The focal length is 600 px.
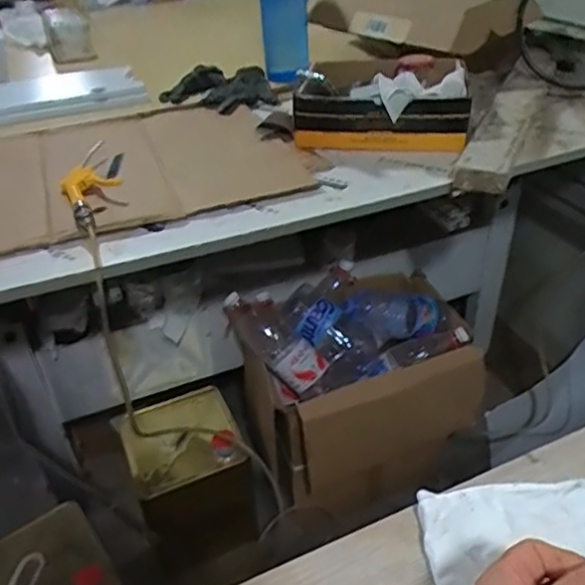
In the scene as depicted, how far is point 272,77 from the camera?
1.333 metres

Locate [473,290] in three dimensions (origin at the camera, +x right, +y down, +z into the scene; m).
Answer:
(0.507, -0.007, 1.674)

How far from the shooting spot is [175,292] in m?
1.305

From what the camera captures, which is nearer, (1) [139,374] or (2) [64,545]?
(2) [64,545]

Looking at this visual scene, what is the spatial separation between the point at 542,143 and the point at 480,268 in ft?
1.899

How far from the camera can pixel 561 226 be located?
4.748 feet

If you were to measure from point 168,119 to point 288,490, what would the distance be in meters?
0.857

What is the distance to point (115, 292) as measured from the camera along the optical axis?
88.6 cm

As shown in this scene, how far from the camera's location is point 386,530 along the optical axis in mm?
444

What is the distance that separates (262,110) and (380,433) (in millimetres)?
747

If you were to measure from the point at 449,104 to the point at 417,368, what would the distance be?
0.508m

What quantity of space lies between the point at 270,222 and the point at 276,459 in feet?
2.083

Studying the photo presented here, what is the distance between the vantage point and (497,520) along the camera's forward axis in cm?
42.7

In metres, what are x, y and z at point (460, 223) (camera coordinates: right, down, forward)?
(0.297, -0.122, 1.055)

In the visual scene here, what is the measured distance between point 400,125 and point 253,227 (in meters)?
0.330

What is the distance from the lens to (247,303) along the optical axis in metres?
1.325

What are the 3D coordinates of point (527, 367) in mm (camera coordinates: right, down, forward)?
(676, 216, 1712)

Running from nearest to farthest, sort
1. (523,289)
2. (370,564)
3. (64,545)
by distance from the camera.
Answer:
(370,564) → (64,545) → (523,289)

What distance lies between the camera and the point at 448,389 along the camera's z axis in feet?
4.155

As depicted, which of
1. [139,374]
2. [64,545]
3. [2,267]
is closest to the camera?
[2,267]

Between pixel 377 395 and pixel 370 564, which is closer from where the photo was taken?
pixel 370 564

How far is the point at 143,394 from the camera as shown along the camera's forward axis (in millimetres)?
1418

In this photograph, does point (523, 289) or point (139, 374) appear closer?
point (139, 374)
